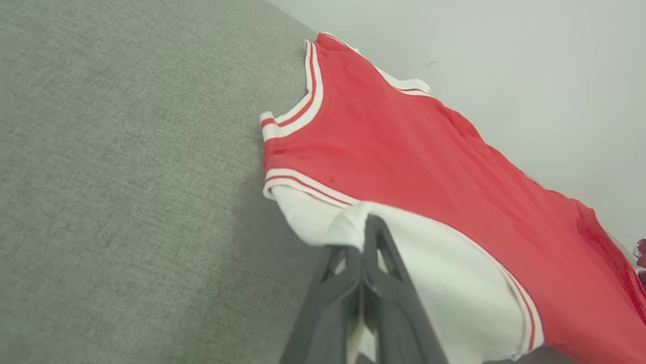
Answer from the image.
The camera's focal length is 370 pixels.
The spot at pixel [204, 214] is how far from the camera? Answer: 7.1 inches
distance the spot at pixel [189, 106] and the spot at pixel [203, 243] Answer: 3.5 inches
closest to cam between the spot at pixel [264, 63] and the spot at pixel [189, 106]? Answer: the spot at pixel [189, 106]
